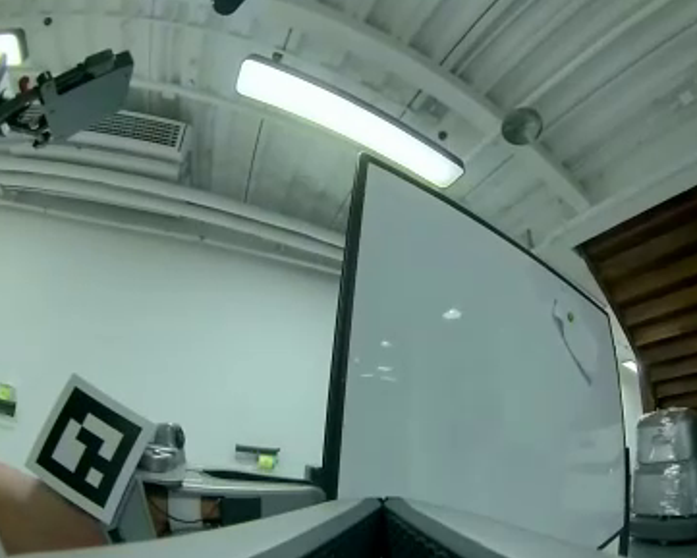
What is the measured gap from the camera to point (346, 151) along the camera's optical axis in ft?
6.202

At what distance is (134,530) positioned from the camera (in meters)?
0.095

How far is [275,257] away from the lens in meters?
2.342

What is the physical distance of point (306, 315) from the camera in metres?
2.286

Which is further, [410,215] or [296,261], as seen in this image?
[296,261]

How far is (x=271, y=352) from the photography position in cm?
205.7

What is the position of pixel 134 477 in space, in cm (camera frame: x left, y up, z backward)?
(11.3, -9.1, -10.8)

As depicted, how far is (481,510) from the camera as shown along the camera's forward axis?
379 millimetres

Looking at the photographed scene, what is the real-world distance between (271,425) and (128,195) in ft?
6.137

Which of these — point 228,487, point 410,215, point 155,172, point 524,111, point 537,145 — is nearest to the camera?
point 228,487

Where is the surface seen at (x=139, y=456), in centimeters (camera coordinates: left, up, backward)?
(10.8, -8.1, -11.3)

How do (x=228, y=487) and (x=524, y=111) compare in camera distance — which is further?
(x=524, y=111)

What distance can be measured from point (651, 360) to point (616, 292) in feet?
2.523

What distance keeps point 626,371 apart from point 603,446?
4.365 meters

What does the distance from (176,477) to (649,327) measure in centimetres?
312.4

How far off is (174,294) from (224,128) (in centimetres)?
117.0

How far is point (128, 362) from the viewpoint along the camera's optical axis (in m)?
1.709

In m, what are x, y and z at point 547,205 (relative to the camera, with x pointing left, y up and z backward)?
(-1.448, 0.621, -1.941)

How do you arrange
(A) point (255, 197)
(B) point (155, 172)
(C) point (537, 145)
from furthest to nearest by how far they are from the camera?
(A) point (255, 197)
(B) point (155, 172)
(C) point (537, 145)

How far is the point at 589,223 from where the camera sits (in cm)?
166.7

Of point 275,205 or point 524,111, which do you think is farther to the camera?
point 275,205

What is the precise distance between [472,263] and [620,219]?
1.822m

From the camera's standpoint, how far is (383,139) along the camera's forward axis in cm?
141.4
